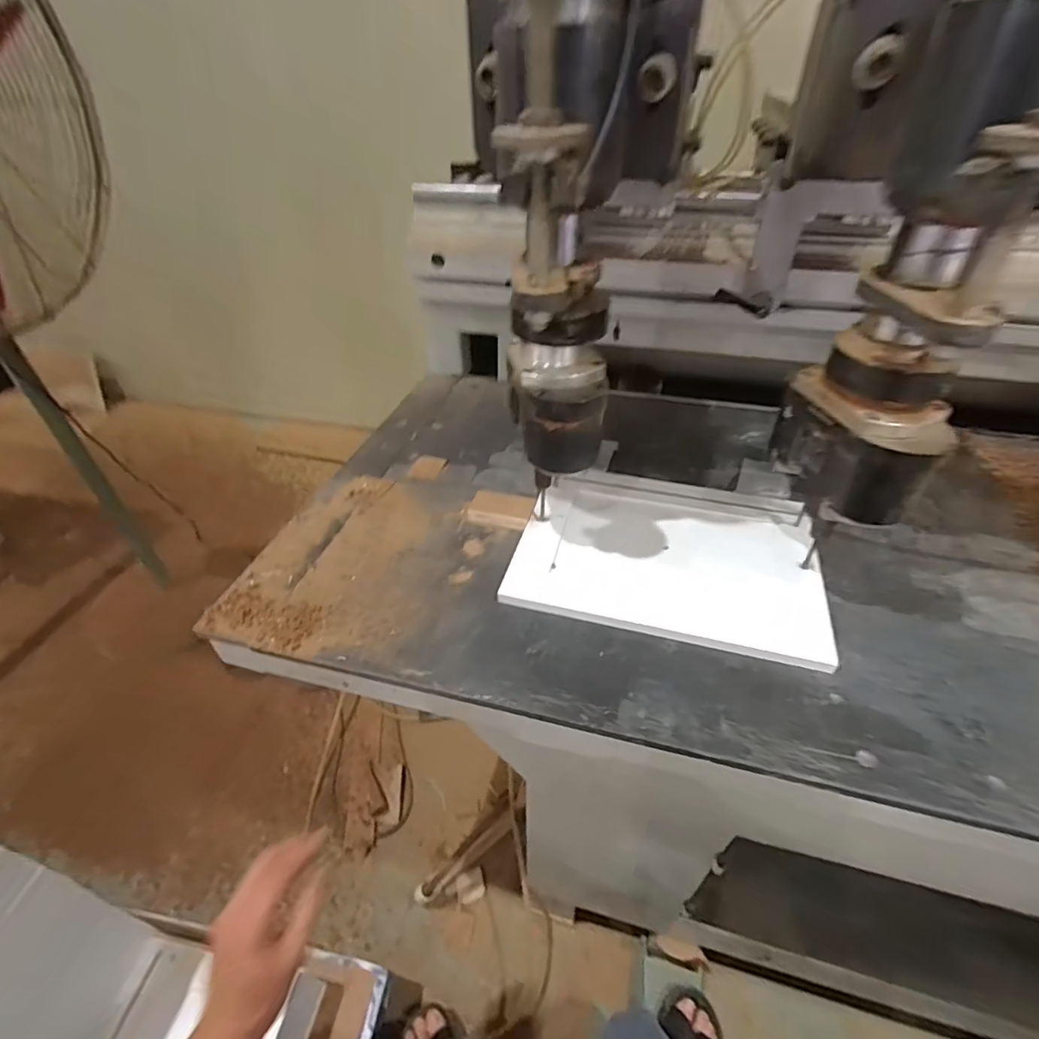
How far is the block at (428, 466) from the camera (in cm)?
66.5
